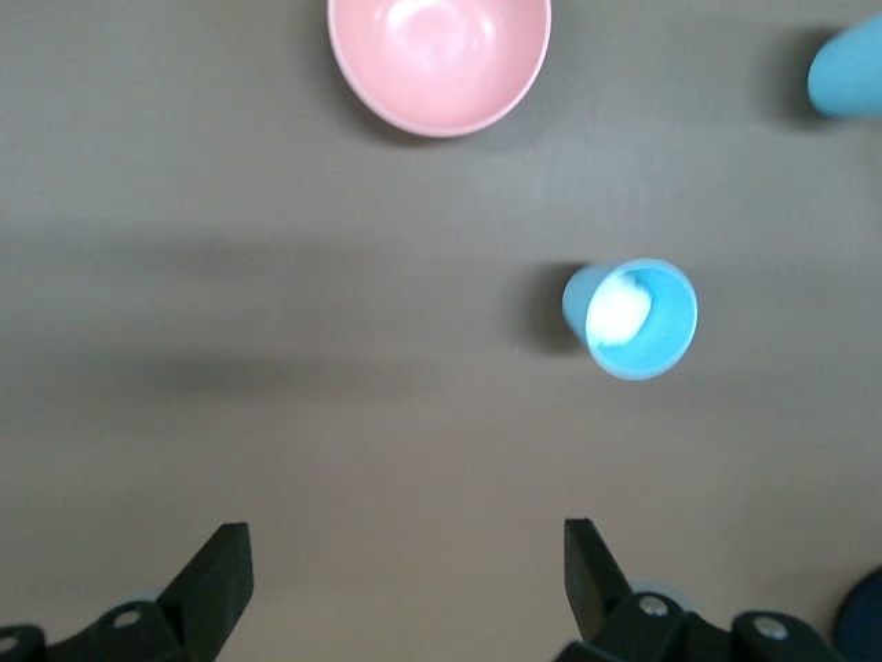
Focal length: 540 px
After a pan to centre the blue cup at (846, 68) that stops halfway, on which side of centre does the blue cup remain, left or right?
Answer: right
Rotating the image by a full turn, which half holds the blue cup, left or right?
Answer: right
